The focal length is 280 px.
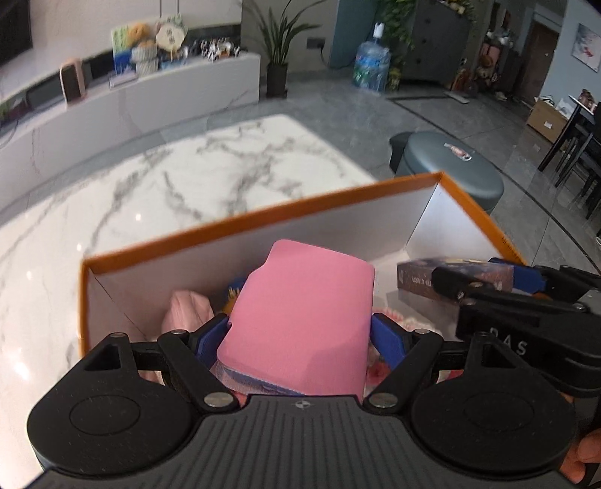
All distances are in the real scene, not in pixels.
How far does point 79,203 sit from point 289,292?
361 mm

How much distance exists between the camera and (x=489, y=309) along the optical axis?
98mm

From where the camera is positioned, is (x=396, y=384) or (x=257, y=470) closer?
(x=257, y=470)

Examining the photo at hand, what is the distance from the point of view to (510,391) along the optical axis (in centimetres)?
5.0

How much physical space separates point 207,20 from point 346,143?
105.1cm

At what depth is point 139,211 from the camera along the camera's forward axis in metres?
0.302

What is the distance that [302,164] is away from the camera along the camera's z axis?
390 mm

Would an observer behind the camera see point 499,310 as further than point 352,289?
No

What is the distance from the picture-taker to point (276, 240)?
18.5 centimetres

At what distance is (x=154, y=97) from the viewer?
3.413 feet

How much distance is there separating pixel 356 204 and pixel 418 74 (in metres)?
2.505

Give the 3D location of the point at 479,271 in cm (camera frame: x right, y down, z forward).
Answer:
(11.2, 1.2, 15.3)

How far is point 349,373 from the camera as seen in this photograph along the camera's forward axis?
0.113 m

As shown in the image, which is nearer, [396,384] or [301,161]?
[396,384]

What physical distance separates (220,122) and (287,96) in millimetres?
524

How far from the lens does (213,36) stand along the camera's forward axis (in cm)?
116.8

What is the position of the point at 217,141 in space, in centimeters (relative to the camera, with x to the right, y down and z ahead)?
(-13.6, -17.7, 41.3)

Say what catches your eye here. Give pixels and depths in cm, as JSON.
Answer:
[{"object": "open orange box", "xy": [262, 214], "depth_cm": 16.5}, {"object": "pink pack", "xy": [300, 323], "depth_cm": 12.7}]
